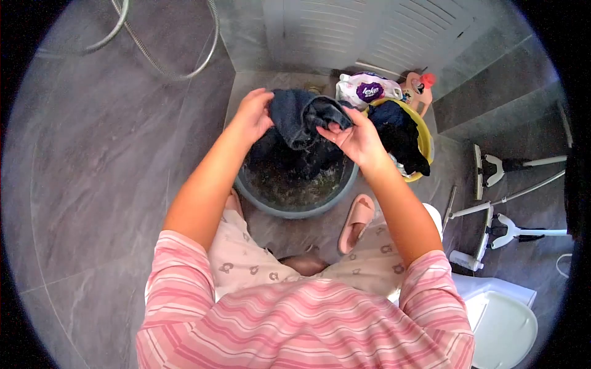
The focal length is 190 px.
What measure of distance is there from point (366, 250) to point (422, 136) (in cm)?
63.6

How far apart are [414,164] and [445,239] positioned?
566 mm

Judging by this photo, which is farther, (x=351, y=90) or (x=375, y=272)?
(x=351, y=90)

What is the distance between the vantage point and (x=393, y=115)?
0.675 metres

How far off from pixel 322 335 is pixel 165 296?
0.772ft

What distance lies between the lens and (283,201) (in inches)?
27.28

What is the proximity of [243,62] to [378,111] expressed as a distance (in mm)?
697

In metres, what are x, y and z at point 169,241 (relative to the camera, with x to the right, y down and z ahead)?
(-0.183, 0.075, 0.237)

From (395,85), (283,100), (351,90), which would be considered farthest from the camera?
(351,90)

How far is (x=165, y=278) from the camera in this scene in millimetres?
192

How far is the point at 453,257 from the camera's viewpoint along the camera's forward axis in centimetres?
77.4

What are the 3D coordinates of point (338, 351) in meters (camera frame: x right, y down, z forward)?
(0.070, 0.233, 0.197)

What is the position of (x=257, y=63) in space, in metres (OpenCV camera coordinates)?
(-0.166, -0.644, 0.780)

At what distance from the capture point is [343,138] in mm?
351

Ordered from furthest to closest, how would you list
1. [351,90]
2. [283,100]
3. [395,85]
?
[351,90], [395,85], [283,100]

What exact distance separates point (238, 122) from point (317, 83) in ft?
2.224

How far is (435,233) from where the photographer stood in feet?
0.879

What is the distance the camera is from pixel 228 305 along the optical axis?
9.25 inches

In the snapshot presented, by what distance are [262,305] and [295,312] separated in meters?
0.057

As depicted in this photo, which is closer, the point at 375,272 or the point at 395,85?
the point at 375,272

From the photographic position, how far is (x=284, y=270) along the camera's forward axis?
483 mm

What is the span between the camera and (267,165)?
69.8cm
